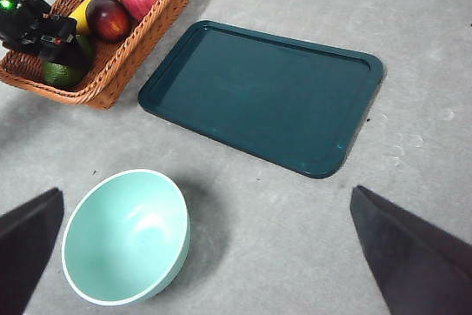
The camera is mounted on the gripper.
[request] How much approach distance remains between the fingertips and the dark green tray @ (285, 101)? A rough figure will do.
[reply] 31 cm
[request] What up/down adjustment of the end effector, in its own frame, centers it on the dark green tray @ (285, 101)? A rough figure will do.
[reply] 8 cm down
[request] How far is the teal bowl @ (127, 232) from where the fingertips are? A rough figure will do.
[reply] 31 cm
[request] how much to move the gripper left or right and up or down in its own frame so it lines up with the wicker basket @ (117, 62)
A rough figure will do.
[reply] 11 cm left, 5 cm down
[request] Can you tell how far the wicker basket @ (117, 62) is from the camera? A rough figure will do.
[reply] 48 cm
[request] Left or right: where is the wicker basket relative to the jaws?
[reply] Left
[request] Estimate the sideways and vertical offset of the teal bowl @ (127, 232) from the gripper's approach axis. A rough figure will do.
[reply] 8 cm left, 19 cm down
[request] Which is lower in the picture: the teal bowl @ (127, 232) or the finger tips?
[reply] The teal bowl @ (127, 232)
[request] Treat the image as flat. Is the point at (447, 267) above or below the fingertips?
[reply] Below
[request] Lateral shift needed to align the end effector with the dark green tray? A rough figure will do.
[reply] 9 cm right
